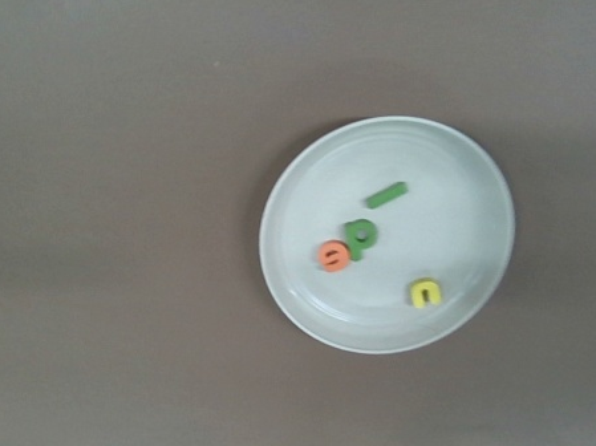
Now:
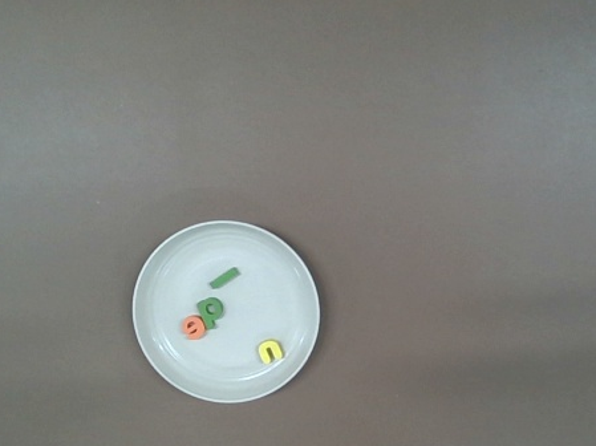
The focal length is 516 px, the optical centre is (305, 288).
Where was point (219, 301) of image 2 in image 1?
[373, 226]
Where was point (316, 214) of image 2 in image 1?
[529, 117]
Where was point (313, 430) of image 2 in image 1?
[452, 384]
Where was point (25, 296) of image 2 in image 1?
[98, 194]
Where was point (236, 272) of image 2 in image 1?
[403, 189]
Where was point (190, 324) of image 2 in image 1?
[330, 253]
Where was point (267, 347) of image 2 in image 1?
[423, 288]
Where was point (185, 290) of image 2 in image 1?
[328, 206]
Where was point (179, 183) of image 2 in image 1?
[344, 48]
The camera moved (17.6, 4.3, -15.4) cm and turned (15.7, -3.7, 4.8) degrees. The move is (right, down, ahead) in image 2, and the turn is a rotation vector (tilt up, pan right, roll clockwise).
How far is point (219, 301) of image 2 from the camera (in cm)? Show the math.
Same point in image 1: (373, 226)
Lens distortion: small
With the camera's turn undone = (373, 226) rotated by (-15.7, 3.7, -4.8) degrees = (408, 361)
Disparity in x = 408 - 219 = 189 px
Pixels from centre = 408 - 305 = 103 px
Depth = (focal length × move right - pixels from centre × move ahead) / disparity = (516 × 17.6 - 103 × (-15.4)) / 189 = (9081.6 - (-1586.2)) / 189 = 10667.8 / 189 = 56.4 cm
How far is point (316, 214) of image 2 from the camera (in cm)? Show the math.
Same point in image 1: (529, 117)
Lens distortion: small
With the camera's turn undone = (529, 117) rotated by (-15.7, 3.7, -4.8) degrees = (547, 243)
Disparity in x = 547 - 316 = 231 px
Pixels from centre = 547 - 305 = 242 px
Depth = (focal length × move right - pixels from centre × move ahead) / disparity = (516 × 17.6 - 242 × (-15.4)) / 231 = (9081.6 - (-3726.8)) / 231 = 12808.4 / 231 = 55.4 cm
